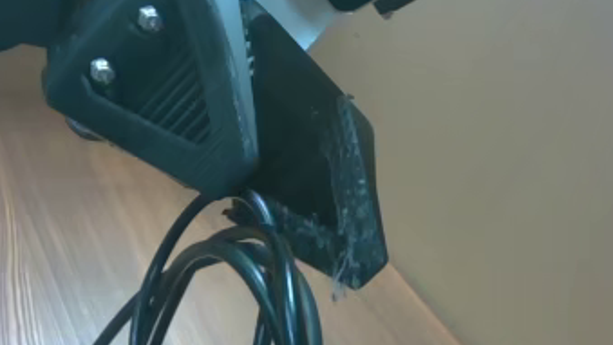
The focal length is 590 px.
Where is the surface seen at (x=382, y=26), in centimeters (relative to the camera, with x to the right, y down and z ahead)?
(11.8, -22.6, 91.5)

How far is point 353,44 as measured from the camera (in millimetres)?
968

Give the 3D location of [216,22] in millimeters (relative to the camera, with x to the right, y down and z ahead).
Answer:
(-24, -39, 156)

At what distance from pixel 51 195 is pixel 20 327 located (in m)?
0.228

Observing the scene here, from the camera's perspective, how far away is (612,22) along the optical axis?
2.062 ft

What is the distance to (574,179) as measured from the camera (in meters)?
0.663

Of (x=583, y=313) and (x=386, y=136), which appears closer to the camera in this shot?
(x=583, y=313)

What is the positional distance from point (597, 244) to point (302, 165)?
53.4 centimetres

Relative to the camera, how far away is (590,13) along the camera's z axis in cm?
64.9

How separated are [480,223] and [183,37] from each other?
66.4cm

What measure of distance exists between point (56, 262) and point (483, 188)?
52.8 cm

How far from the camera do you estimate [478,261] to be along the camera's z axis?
0.770 metres

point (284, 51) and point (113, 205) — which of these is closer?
point (284, 51)

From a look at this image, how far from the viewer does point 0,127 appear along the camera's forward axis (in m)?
0.837

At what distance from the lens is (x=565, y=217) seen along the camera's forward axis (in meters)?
0.671

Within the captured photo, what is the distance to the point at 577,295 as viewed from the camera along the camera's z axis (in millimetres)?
658

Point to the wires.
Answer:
[273,284]

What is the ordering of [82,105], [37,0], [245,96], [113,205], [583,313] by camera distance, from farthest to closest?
[113,205] → [583,313] → [37,0] → [82,105] → [245,96]
